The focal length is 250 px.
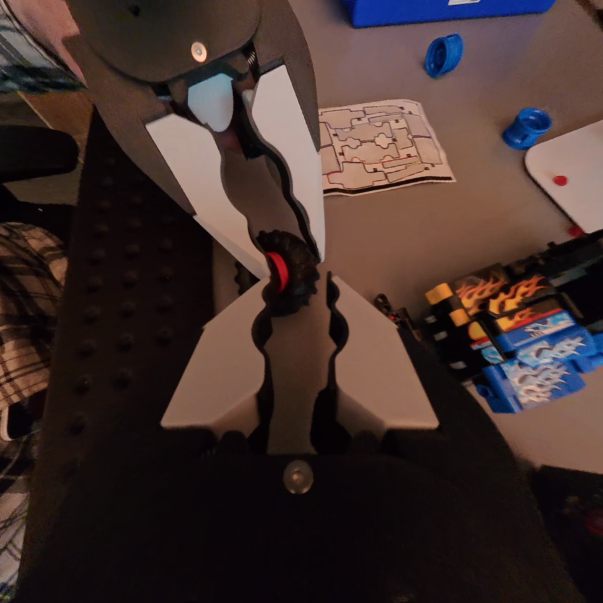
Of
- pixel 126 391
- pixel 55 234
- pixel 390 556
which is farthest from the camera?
pixel 55 234

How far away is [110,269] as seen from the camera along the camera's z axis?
17.6cm

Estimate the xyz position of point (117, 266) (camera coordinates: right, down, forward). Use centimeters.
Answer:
(-12.9, -2.4, 17.6)

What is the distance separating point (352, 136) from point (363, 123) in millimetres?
22

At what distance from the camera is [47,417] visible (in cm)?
14.4

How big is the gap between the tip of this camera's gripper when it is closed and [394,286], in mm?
87

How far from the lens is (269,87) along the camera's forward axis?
0.394 feet

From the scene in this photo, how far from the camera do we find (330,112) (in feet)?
0.836

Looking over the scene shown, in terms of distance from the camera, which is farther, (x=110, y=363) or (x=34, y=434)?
(x=34, y=434)

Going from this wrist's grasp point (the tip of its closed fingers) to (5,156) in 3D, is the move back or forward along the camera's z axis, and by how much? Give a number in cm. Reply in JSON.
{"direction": "forward", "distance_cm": 17.9}

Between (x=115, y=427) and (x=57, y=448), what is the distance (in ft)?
0.422

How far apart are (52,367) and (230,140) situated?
17.6 centimetres

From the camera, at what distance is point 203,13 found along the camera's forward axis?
0.330 feet

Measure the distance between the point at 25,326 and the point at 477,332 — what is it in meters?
0.304

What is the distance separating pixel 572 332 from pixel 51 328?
354mm

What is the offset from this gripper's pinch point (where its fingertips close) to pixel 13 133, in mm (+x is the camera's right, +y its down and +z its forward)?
(-390, -213, 189)

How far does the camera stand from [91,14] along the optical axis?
0.092 meters

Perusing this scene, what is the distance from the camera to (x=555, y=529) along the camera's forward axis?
0.399 ft

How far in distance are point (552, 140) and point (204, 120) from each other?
0.329m

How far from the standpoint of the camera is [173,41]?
0.331ft

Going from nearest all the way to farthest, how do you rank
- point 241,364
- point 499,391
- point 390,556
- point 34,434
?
point 390,556, point 241,364, point 499,391, point 34,434

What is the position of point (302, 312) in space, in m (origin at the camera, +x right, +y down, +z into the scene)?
(0.001, 0.008, 0.190)

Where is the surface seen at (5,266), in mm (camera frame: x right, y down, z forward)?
(-256, -31, 219)

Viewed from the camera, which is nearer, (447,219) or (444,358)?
(444,358)

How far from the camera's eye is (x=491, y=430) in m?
0.062

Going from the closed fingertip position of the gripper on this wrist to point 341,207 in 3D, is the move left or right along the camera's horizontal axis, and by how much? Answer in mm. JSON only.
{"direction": "right", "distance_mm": 35}

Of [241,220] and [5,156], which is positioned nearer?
[241,220]
